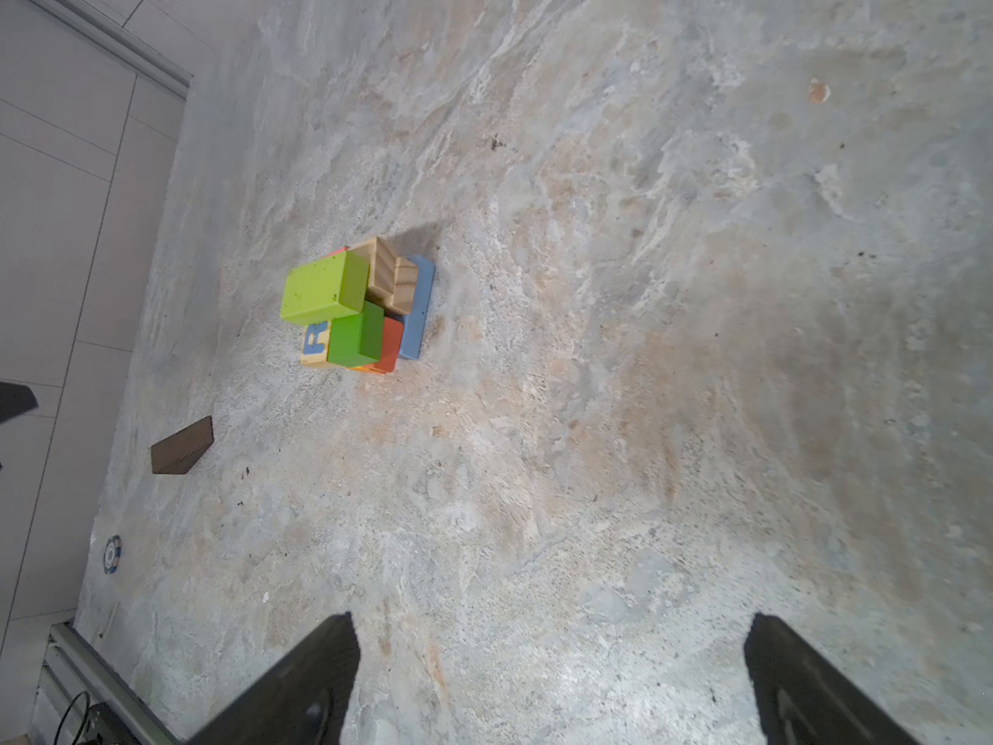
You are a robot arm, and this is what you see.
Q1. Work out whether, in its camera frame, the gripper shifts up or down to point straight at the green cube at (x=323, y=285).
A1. up

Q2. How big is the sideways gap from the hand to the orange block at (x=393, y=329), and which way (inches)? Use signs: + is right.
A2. -3.6

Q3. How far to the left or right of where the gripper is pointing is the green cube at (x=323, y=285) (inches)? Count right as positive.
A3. -4.9

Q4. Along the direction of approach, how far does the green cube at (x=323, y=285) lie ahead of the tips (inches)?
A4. 7.0

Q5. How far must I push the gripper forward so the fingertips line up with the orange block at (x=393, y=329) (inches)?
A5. 7.4

